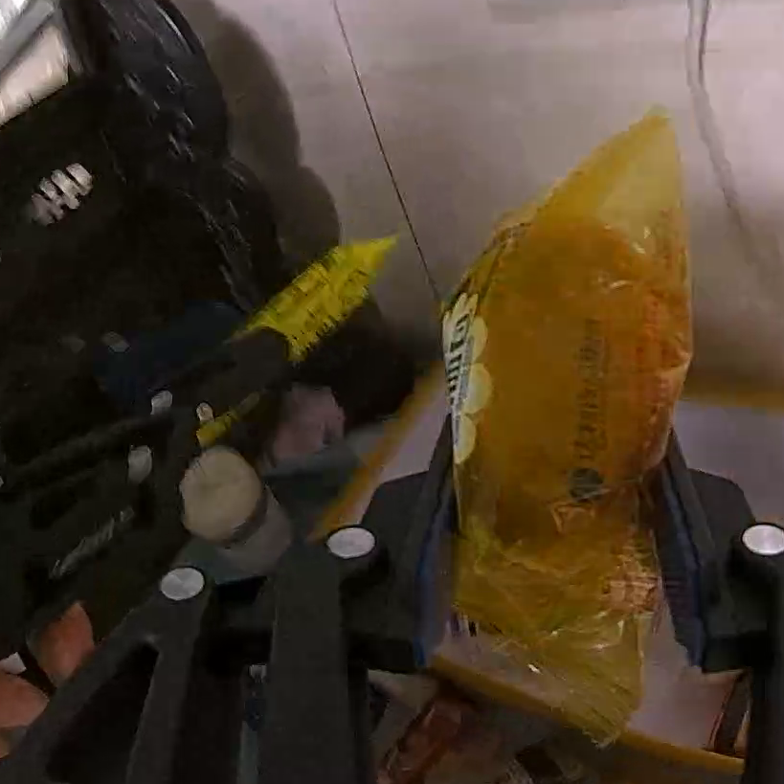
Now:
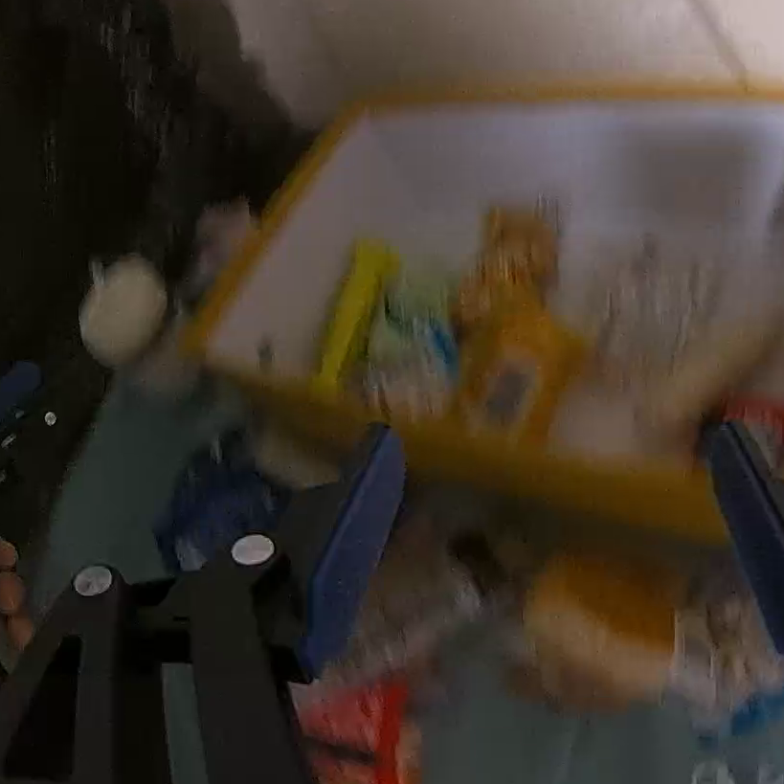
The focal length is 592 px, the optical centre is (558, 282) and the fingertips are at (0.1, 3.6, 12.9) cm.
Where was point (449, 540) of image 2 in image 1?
[516, 751]
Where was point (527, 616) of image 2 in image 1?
out of view
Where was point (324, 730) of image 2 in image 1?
out of view
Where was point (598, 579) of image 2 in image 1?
out of view
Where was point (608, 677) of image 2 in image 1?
out of view
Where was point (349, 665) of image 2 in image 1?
out of view
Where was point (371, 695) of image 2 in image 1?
out of view
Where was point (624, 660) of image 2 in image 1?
out of view
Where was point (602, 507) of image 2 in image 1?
[651, 751]
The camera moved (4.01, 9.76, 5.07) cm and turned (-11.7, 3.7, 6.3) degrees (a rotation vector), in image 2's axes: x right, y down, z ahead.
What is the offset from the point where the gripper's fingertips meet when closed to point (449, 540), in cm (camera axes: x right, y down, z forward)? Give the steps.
Match in image 1: (516, 751)
Lens distortion: too large to triangulate
Depth by eye: about 28.5 cm
Right of the camera: about -5.7 cm
Down from the camera: about 13.5 cm
Offset = (right, down, depth) - fingertips = (-5.7, 13.5, 28.5) - (0.1, 3.6, 12.9) = (-5.8, 9.9, 15.6) cm
Between the fingers? no
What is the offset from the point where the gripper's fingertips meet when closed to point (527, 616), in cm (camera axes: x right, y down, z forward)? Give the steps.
Match in image 1: out of view, so can't triangulate
Depth by eye: about 20.1 cm
Right of the camera: about -1.2 cm
Down from the camera: about 12.8 cm
Offset = (right, down, depth) - fingertips = (-1.2, 12.8, 20.1) - (0.1, 3.6, 12.9) = (-1.3, 9.2, 7.2) cm
Between the fingers? no
